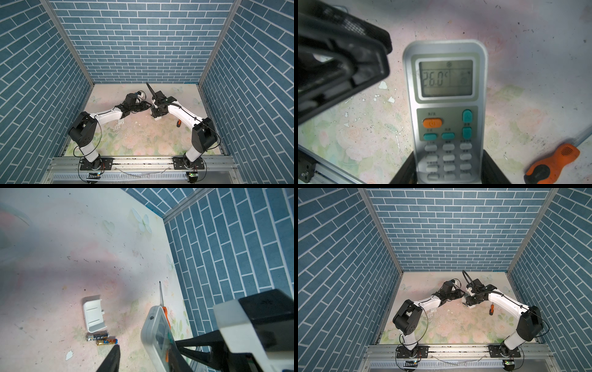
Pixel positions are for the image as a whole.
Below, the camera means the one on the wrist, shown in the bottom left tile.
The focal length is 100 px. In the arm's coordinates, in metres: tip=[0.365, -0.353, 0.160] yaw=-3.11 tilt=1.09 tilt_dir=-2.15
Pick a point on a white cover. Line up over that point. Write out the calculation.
White cover: pixel (93, 315)
Going straight down, the gripper lands at: (80, 338)
Gap right in the image ≈ 0.016 m
Gap up in the image ≈ 0.041 m
Image right, in the arm's axes = (cos(yaw), sin(yaw)) = (cos(-3.11), sin(-3.11)) = (-1.000, -0.032)
Image up, in the arm's axes = (-sin(yaw), cos(yaw)) = (0.032, -1.000)
Move = gap right × image right + gap up × image up = 0.016 × (-1.000, -0.032) + 0.041 × (0.032, -1.000) = (-0.015, -0.042) m
New position = tip + move = (0.365, -0.353) + (-0.015, -0.042) = (0.350, -0.395) m
Length of the move = √((-0.015)² + (-0.042)²) = 0.045 m
Lined up before the move (within 0.02 m)? 0.045 ≥ 0.02, so no
